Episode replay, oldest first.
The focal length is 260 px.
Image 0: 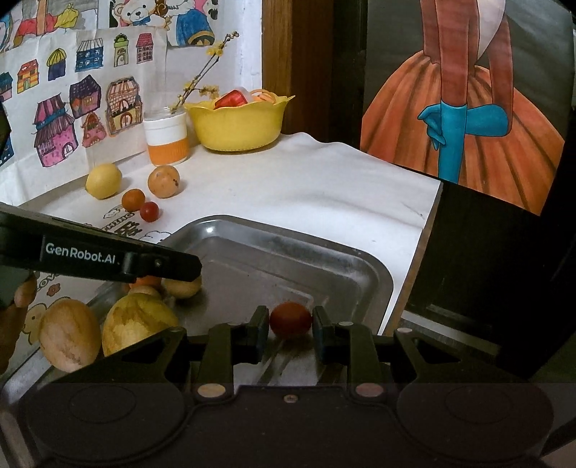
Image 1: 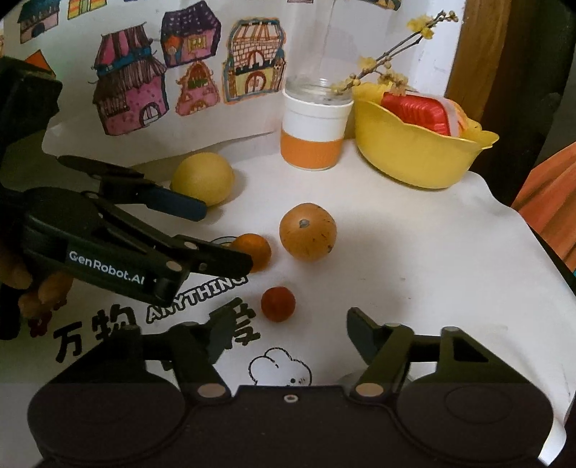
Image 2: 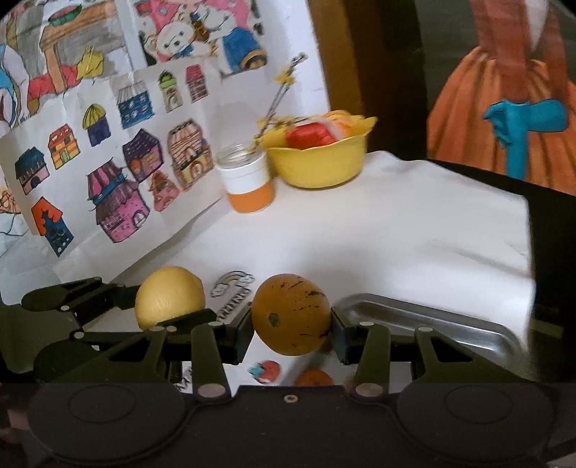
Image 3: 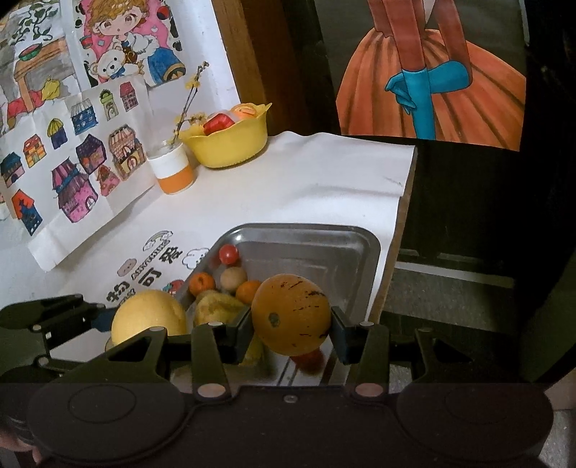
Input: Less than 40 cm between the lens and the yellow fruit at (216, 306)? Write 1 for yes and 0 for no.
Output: 1
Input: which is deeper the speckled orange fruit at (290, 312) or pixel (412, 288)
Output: pixel (412, 288)
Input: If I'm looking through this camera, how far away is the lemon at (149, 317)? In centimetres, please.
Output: 15.3 cm
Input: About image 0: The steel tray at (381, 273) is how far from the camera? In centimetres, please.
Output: 19.5 cm
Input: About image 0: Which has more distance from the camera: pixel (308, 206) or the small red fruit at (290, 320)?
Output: pixel (308, 206)
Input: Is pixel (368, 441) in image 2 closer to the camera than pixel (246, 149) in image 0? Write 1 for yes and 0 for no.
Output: 1
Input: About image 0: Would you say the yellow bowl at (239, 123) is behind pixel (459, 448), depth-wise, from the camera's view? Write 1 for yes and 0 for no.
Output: 1
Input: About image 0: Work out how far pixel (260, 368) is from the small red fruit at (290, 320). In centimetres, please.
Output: 4.2 cm
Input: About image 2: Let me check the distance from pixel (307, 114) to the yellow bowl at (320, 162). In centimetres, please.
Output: 25.0 cm
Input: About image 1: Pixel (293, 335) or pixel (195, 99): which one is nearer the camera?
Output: pixel (293, 335)
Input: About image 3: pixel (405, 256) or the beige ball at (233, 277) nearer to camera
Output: the beige ball at (233, 277)
